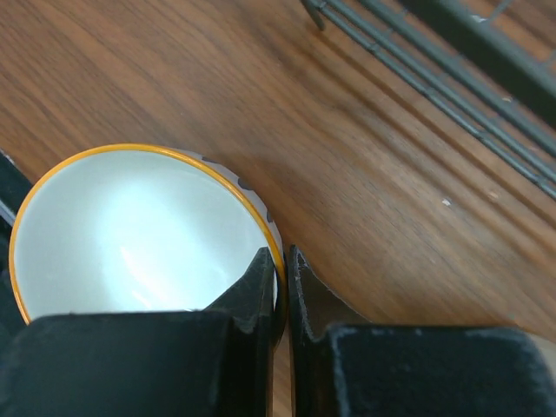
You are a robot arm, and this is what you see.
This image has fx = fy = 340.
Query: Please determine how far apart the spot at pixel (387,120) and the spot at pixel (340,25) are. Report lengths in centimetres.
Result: About 5.0 centimetres
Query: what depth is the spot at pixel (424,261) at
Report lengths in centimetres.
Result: About 17.4 centimetres
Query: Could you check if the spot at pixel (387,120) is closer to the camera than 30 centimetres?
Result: Yes
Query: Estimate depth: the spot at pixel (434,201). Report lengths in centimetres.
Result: About 17.1 centimetres
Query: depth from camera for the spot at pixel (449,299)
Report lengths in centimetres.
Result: About 17.4 centimetres
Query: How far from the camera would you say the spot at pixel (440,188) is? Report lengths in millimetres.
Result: About 170 millimetres
